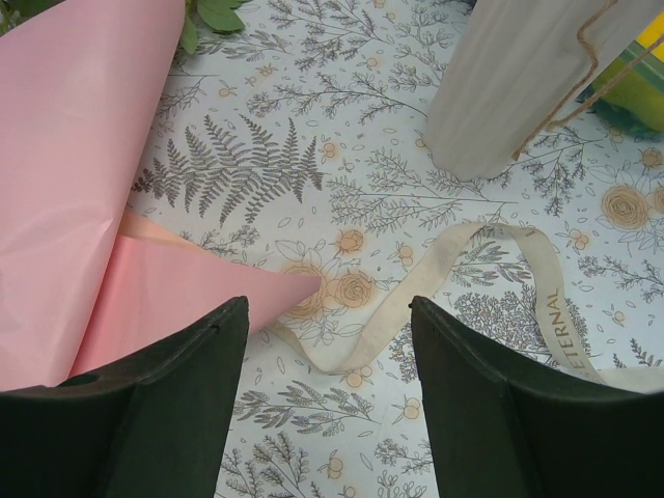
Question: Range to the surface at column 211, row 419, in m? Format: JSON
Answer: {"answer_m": 0.105}

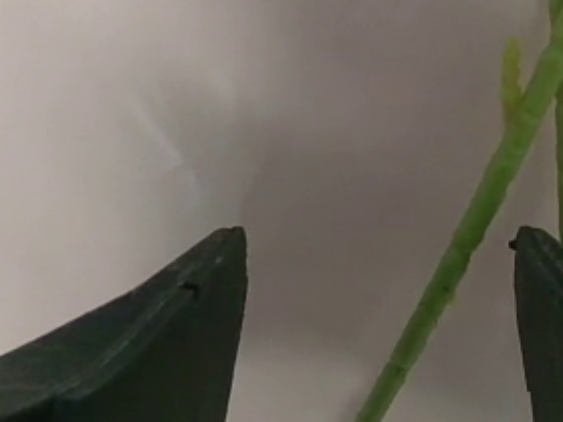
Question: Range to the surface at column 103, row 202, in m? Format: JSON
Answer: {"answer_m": 0.178}

